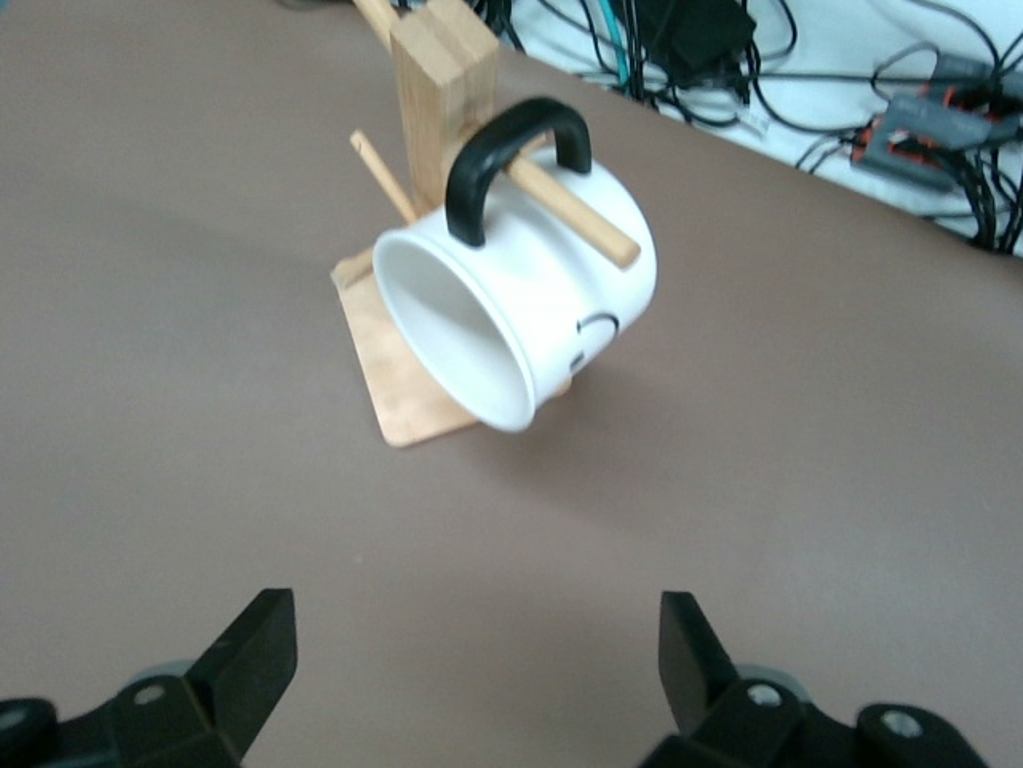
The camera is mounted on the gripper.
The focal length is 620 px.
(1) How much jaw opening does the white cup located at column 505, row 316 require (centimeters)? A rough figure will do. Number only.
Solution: 12
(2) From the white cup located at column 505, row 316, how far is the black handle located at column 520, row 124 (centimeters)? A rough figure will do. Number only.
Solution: 6
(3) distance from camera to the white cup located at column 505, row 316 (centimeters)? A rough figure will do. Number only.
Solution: 21
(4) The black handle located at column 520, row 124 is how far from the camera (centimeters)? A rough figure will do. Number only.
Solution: 20
